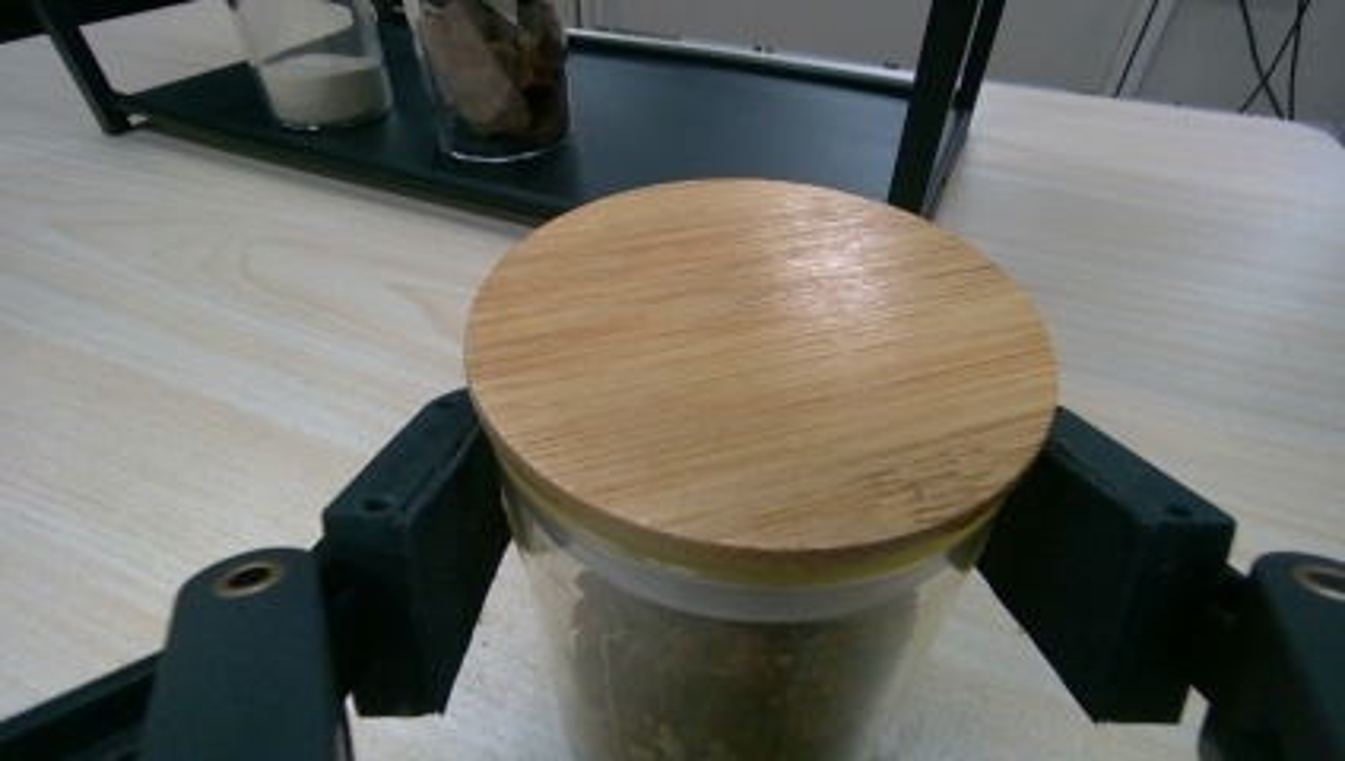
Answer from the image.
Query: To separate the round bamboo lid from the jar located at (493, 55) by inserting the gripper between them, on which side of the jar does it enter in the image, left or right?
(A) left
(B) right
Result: (B) right
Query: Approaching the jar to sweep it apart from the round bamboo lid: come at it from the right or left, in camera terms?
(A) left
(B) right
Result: (B) right
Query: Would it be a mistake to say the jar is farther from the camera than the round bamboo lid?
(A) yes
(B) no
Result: (B) no
